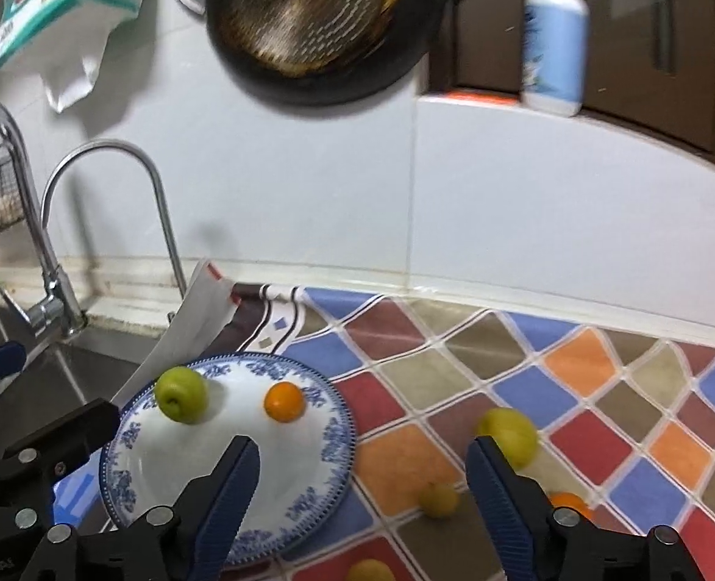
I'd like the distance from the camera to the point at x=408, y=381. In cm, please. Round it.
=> 34
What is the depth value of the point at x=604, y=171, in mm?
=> 295
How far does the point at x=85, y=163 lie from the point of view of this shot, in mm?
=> 431
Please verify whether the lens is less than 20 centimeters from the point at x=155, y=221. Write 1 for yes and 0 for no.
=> 0
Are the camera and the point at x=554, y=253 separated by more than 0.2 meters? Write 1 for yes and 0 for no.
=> 1
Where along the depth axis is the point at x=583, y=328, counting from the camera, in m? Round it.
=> 0.34
